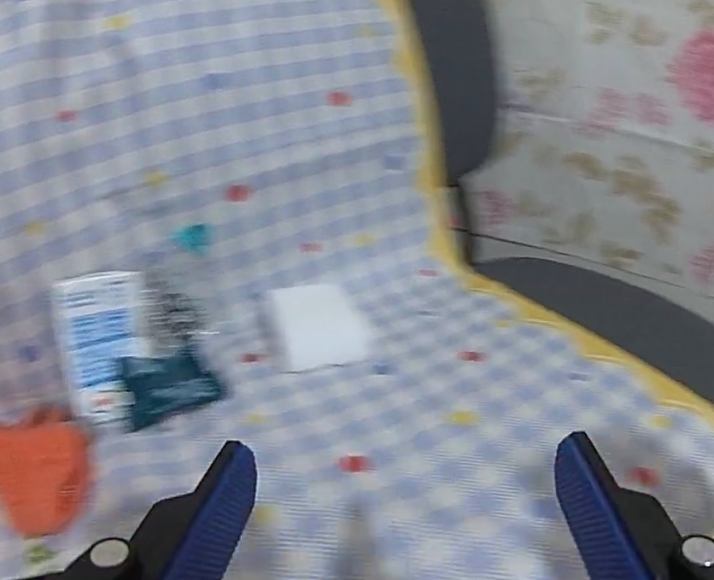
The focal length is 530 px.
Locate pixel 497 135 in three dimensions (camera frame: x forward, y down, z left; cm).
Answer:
(56.0, -17.5, -15.5)

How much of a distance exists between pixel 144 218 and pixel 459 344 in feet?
0.91

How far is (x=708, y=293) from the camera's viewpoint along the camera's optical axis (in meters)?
0.57

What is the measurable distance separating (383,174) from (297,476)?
31.3 cm

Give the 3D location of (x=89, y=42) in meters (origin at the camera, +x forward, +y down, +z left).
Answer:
(0.347, -0.197, 0.216)

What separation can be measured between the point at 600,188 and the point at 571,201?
1.77 inches

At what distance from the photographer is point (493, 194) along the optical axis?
2.321 feet

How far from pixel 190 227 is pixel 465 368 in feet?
0.82

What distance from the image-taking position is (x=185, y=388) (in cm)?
35.3

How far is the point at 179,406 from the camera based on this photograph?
0.35m

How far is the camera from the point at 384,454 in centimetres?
30.7

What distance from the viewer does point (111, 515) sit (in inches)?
10.39

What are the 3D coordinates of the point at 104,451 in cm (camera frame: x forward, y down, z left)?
(31.4, 10.5, 17.2)

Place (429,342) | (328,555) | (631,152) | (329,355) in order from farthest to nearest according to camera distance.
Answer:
(631,152) > (429,342) > (329,355) > (328,555)

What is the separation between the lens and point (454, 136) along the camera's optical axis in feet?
1.74

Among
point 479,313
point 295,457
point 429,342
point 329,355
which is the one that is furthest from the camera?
point 479,313

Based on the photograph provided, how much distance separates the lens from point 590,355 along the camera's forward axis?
385 millimetres

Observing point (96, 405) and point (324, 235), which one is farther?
point (324, 235)

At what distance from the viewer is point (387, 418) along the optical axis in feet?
1.11

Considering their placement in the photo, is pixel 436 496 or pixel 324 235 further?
pixel 324 235

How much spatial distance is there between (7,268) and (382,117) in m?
0.36

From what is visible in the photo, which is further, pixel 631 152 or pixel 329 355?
pixel 631 152

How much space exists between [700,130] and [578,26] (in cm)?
19.2
